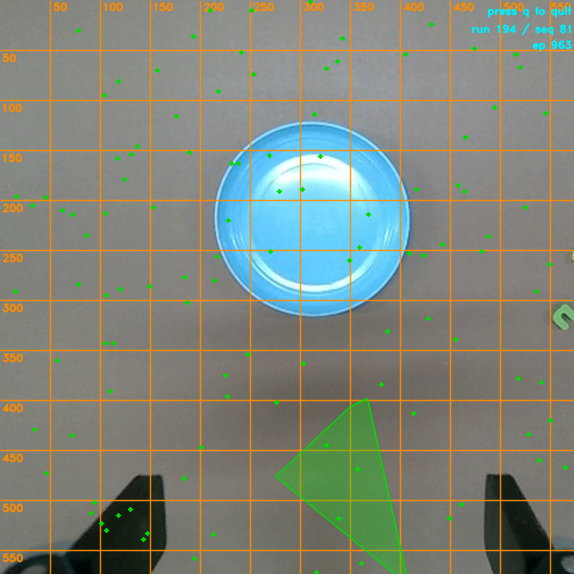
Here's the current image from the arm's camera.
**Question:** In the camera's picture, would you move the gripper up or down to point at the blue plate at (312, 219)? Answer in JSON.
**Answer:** {"value": "up"}

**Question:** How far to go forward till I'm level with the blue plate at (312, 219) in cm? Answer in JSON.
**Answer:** {"value_cm": 41.4}

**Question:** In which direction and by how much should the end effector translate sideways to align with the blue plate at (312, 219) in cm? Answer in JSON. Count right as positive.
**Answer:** {"right_cm": -4.1}

